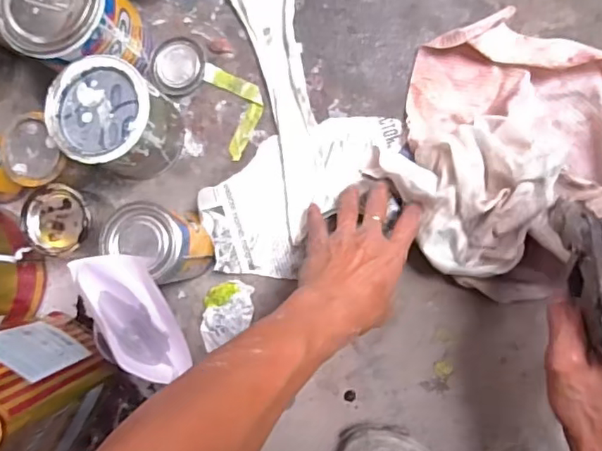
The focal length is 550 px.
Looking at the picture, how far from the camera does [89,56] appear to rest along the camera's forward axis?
0.497m

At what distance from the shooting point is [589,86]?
545 millimetres

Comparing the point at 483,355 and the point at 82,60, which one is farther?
the point at 483,355

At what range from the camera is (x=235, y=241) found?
22.98 inches

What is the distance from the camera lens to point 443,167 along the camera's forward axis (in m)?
0.528

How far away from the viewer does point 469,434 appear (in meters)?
0.562

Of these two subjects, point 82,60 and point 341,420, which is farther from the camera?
point 341,420

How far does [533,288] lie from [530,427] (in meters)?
0.136

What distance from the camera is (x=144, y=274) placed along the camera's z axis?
44.5 cm

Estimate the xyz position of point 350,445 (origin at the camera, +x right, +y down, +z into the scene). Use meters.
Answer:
(0.046, 0.210, 0.536)

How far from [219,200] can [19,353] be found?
0.241m

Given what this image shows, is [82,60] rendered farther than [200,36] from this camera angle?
No

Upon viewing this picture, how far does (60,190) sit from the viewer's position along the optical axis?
0.549m

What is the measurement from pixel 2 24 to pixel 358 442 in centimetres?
51.0

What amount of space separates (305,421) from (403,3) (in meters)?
0.448

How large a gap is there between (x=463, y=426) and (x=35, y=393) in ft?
1.312

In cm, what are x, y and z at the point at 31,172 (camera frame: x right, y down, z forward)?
(-27.9, -5.5, 55.0)

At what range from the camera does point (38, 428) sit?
1.376 ft

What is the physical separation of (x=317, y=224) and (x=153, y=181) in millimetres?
200

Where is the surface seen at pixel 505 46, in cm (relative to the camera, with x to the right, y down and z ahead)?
(20.1, -17.7, 55.9)

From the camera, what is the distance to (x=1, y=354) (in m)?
0.424
